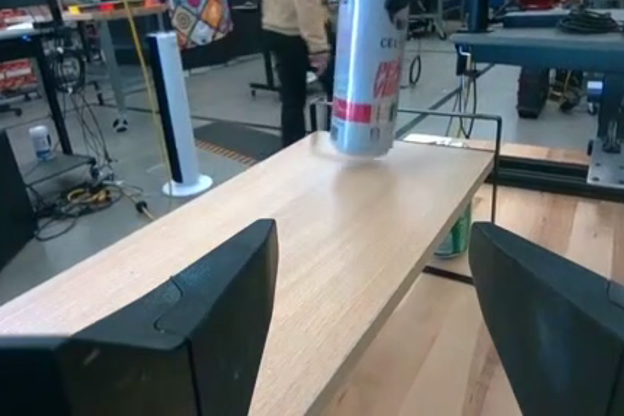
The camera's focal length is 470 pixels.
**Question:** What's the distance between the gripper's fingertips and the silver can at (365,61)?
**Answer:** My estimate: 28.1 centimetres.

